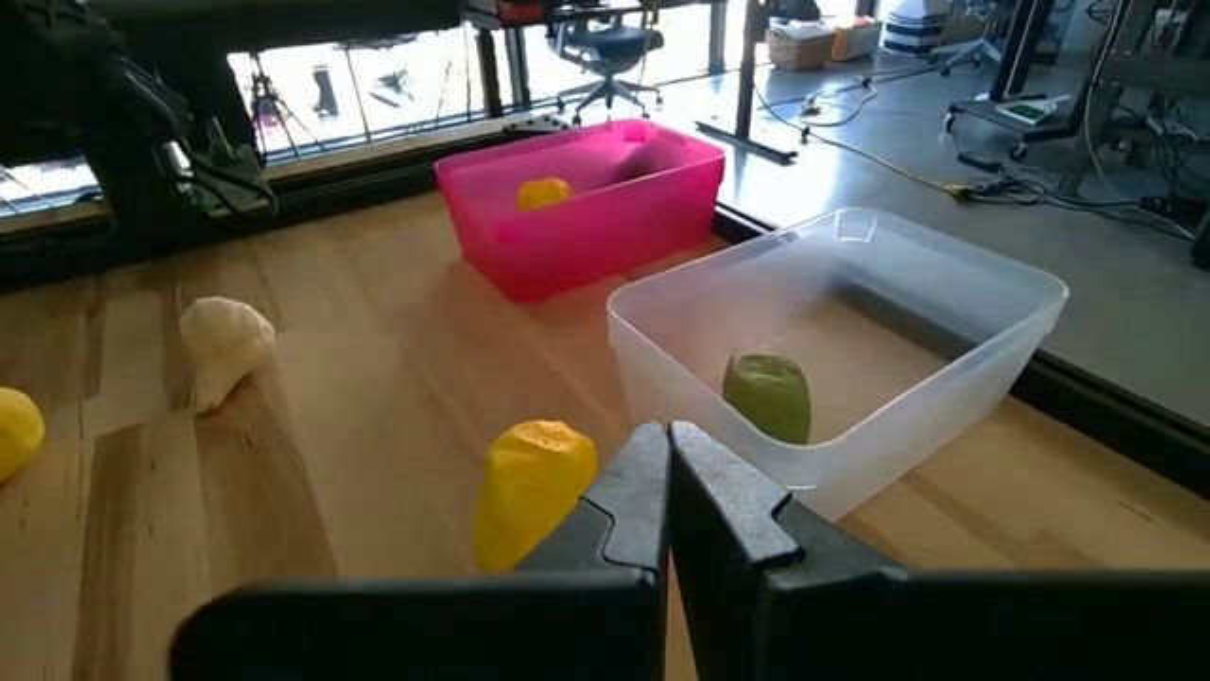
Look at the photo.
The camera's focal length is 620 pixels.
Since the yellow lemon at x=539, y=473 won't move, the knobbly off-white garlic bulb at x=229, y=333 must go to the right in the image to meet it.
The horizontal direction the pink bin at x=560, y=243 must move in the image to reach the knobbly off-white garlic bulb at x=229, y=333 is left.
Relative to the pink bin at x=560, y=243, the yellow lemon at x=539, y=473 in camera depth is closer.
